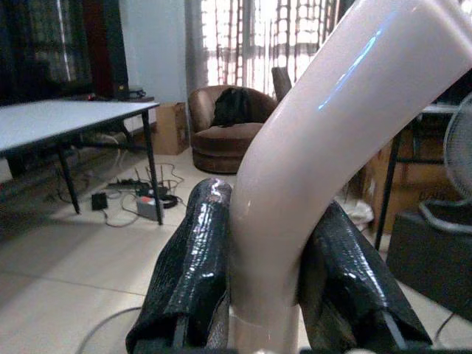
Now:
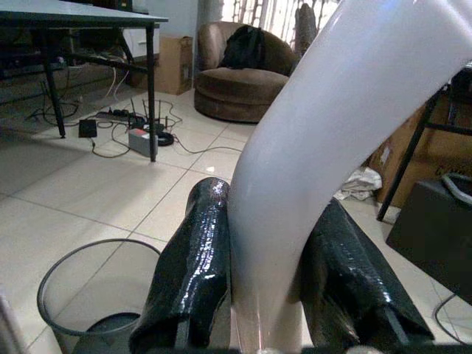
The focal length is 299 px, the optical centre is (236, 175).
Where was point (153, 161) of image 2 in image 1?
[160, 224]
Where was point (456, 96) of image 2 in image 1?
[416, 132]
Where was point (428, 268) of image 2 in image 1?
[425, 292]
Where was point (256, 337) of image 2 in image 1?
moved
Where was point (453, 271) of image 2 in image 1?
[447, 293]
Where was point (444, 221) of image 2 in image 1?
[427, 246]
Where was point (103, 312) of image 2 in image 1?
out of view
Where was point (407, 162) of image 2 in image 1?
[387, 195]
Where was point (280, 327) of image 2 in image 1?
on the gripper
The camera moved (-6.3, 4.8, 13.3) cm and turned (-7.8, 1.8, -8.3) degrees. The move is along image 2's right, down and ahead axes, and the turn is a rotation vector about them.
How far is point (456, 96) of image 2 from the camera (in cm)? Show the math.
In image 1: (416, 132)
Lens distortion: small
Without the rotation = (416, 132) rotated by (7.8, -1.8, 8.3) degrees = (415, 117)
Shift in x = 415 - 456 = -41 px
Pixels from centre = 415 - 236 = 179 px
Depth = (focal length × move right - pixels from centre × move ahead) / shift = (299 × (-6.3) - 179 × 13.3) / (-41) = (-1883.7 - 2380.7) / (-41) = -4264.4 / (-41) = 104.0 cm
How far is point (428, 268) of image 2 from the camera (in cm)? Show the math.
In image 1: (425, 292)
Lens distortion: small
Without the rotation = (425, 292) rotated by (7.8, -1.8, 8.3) degrees = (389, 269)
Shift in x = 389 - 428 = -39 px
Pixels from centre = 389 - 236 = 153 px
Depth = (focal length × move right - pixels from centre × move ahead) / shift = (299 × (-6.3) - 153 × 13.3) / (-39) = (-1883.7 - 2034.9) / (-39) = -3918.6 / (-39) = 100.5 cm
